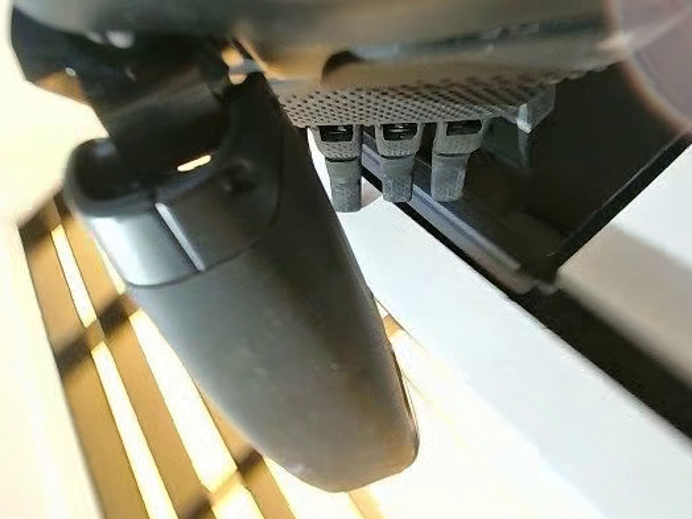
Operator: is the spot at pixel x=277, y=347 further away than 11 cm from cam
Answer yes or no.
Robot: No.
Operator: is the spot at pixel x=177, y=322 further away than 3.2 cm from cam
Answer yes or no.
Robot: Yes.
Operator: is the spot at pixel x=365, y=351 further away than 3 cm from cam
Answer yes or no.
Robot: Yes.
Operator: is the spot at pixel x=305, y=126 further away than 20 cm from cam
Answer yes or no.
Robot: No.
Operator: is the spot at pixel x=336, y=7 further away than 2 cm from cam
Answer yes or no.
Robot: Yes.
